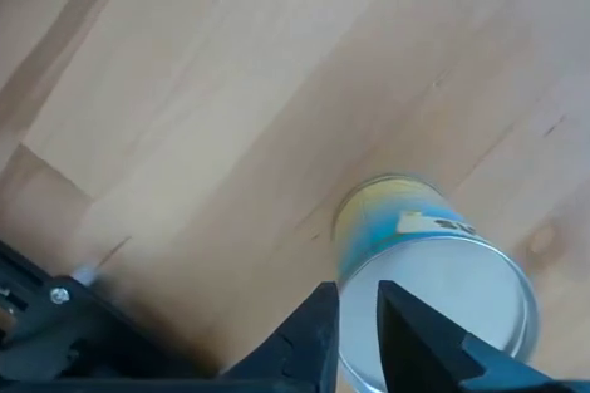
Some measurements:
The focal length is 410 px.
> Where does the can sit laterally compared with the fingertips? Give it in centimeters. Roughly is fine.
right by 2 cm
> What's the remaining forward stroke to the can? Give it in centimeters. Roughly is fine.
2 cm
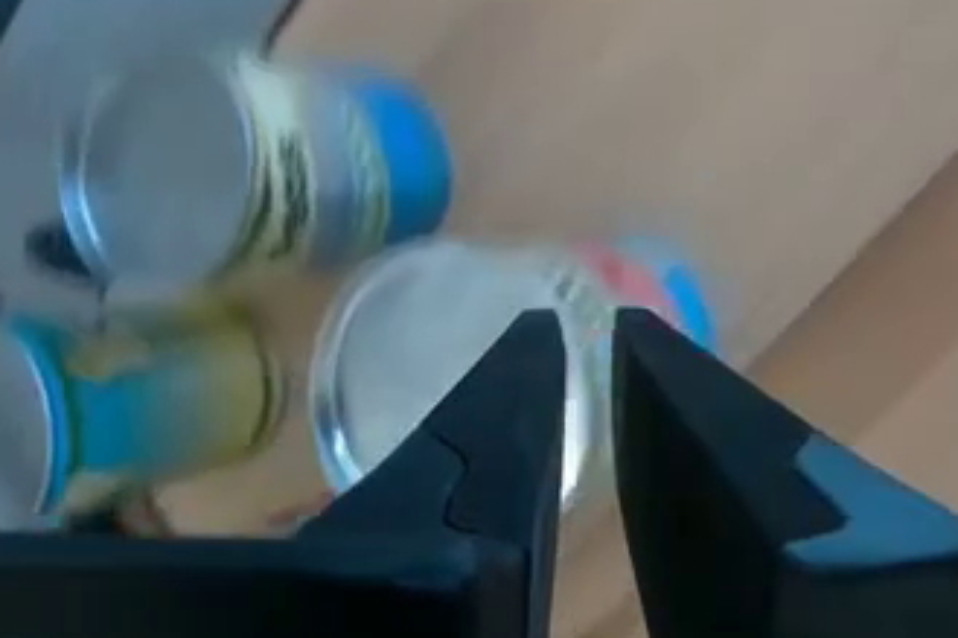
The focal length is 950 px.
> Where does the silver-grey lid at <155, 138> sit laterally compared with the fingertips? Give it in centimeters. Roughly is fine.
left by 10 cm
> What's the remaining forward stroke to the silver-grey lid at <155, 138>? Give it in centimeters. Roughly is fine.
14 cm
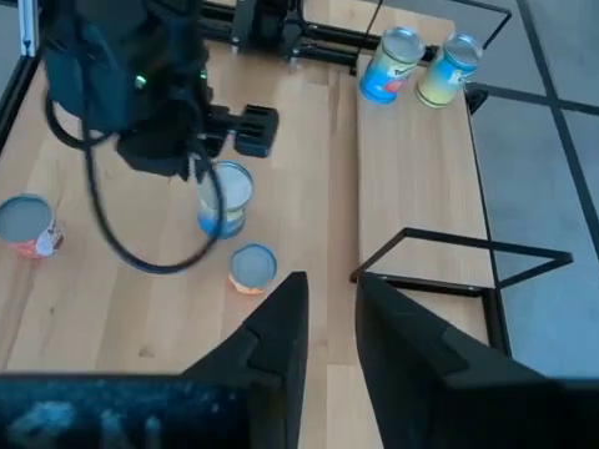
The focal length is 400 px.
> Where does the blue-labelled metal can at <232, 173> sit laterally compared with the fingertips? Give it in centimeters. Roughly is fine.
left by 8 cm
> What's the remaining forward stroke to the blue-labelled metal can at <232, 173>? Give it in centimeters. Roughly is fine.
39 cm
